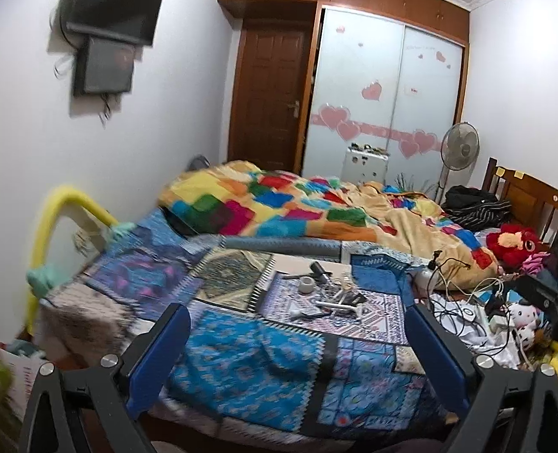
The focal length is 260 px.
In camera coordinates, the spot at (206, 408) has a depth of 14.5 inches.
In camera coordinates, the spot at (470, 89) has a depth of 66.8 inches.
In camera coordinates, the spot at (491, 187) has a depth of 54.1 inches.
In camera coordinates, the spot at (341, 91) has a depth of 80.7 inches.
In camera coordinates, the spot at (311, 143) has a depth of 89.7 inches.
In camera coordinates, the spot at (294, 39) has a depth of 93.6 inches.
